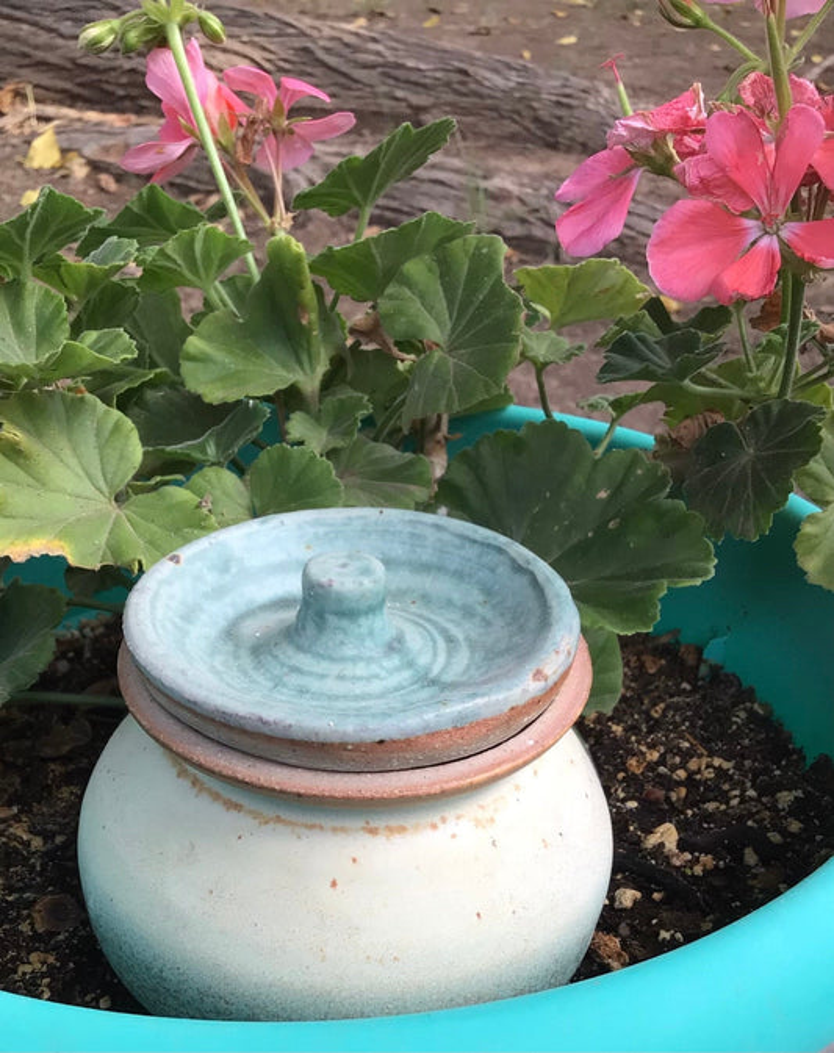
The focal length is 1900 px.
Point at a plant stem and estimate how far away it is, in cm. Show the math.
Pixel: (207, 138)
Edges: (169, 22), (257, 279)
Apparent span = √((257 − 169)² + (279 − 22)²) = 272 px
Real span ≈ 10.2 cm
Distance = focal length × real span ÷ apparent span = 1900 × 10.2 ÷ 272 = 71.2 cm
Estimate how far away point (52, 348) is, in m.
0.645
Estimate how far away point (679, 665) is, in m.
0.786
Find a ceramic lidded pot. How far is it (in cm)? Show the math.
Pixel: (346, 776)
Edges: (130, 988), (548, 570)
Apparent span = √((548 − 130)² + (988 − 570)²) = 591 px
Real span ≈ 16.1 cm
Distance = focal length × real span ÷ apparent span = 1900 × 16.1 ÷ 591 = 51.8 cm
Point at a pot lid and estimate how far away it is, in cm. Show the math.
Pixel: (352, 637)
Edges: (127, 634), (578, 637)
Apparent span = √((578 − 127)² + (637 − 634)²) = 451 px
Real span ≈ 12.6 cm
Distance = focal length × real span ÷ apparent span = 1900 × 12.6 ÷ 451 = 53.1 cm
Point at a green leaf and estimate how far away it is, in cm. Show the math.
Pixel: (582, 518)
Edges: (460, 452), (698, 581)
Apparent span = √((698 − 460)² + (581 − 452)²) = 271 px
Real span ≈ 9.6 cm
Distance = focal length × real span ÷ apparent span = 1900 × 9.6 ÷ 271 = 67.3 cm
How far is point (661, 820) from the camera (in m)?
0.687
